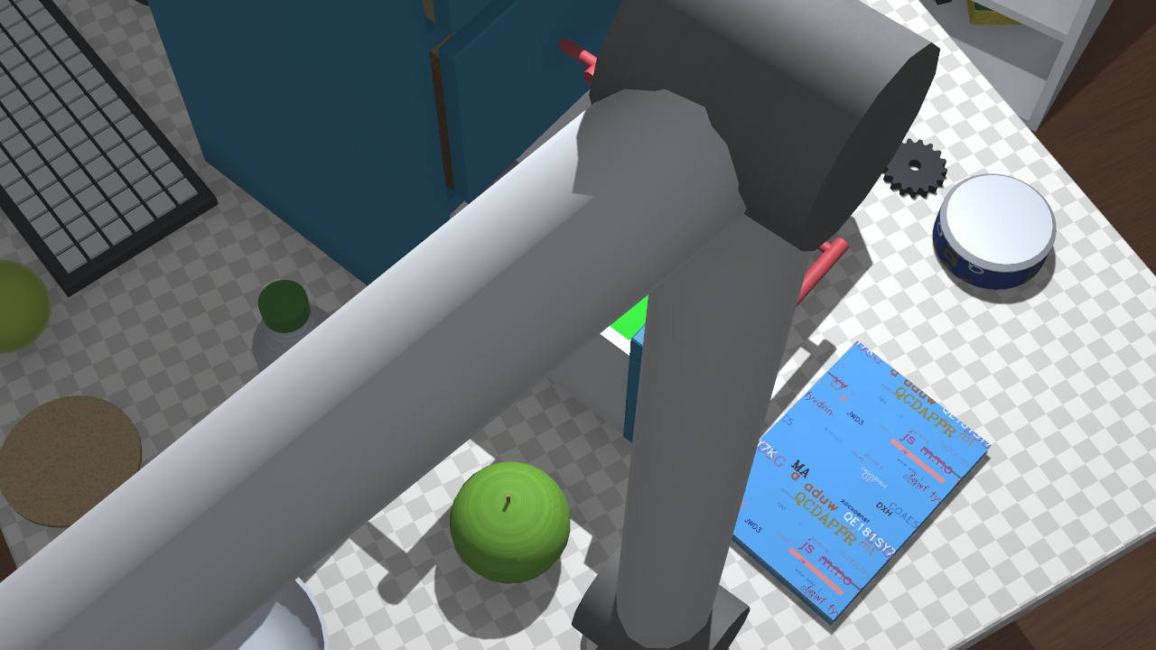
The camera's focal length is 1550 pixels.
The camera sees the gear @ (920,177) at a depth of 118cm.
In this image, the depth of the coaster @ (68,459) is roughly 107cm.
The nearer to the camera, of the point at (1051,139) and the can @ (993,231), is the can @ (993,231).
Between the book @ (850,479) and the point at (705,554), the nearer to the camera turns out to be the point at (705,554).
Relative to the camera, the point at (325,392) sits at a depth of 45cm.
